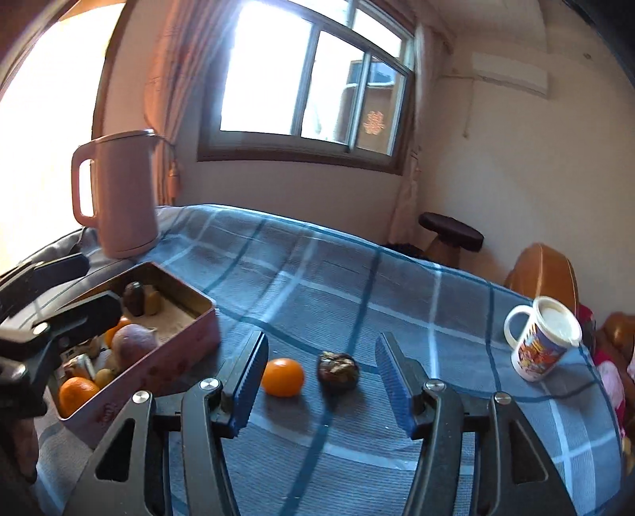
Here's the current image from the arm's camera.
Compared with point column 335, row 254, point column 518, row 212 is farther from the lens by 123.7 cm.
Along the camera's viewing axis, the dark mangosteen @ column 337, row 371 is 21.0 cm out.
Seen from the camera, the pink tin box @ column 167, row 357 lies at a depth of 17.2 cm.
Of point column 220, row 335 and point column 393, row 185, nearest the camera position is point column 220, row 335.
